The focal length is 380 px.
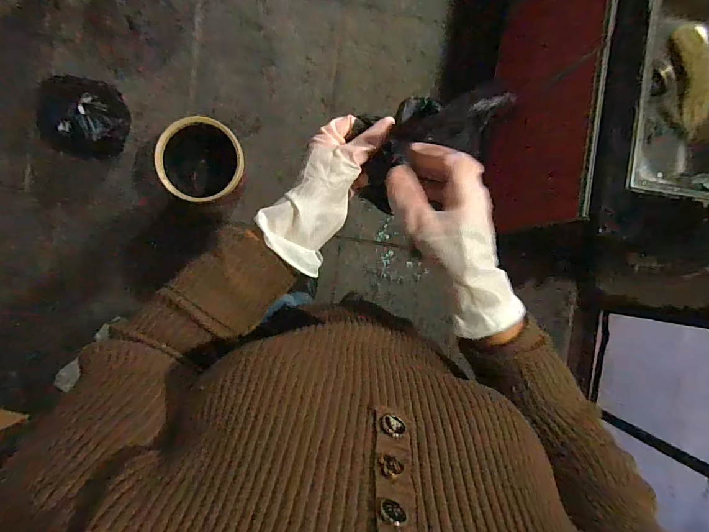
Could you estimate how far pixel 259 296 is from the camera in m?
0.390

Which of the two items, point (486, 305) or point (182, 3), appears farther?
point (182, 3)

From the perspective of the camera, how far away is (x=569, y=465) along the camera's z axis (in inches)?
13.34

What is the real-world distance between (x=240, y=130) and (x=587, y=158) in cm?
113.3

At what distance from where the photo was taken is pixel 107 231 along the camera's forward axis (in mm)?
1389

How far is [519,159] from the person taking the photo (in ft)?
4.788

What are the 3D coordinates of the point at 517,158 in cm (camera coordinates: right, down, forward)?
(63.6, -41.8, 146.5)

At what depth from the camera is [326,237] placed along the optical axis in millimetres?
412

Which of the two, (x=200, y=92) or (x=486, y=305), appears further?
(x=200, y=92)

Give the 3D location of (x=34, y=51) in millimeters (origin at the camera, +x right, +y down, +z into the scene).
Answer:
(-1077, -722, 1264)

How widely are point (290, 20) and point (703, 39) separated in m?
1.294

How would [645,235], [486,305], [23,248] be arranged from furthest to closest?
[23,248], [645,235], [486,305]

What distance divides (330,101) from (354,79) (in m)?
0.129

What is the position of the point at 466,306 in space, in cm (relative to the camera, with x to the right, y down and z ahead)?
(10.7, 3.8, 35.8)

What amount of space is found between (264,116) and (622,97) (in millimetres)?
1171

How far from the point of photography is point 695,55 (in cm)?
96.7

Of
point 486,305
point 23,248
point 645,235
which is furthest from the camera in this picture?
point 23,248

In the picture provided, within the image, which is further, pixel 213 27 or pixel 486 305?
pixel 213 27

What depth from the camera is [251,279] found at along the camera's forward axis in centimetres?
37.7

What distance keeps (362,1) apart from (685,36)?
3.401 ft

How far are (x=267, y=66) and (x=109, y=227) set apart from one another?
845 mm

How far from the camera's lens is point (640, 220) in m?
1.006

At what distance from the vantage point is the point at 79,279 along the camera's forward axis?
137.0 cm
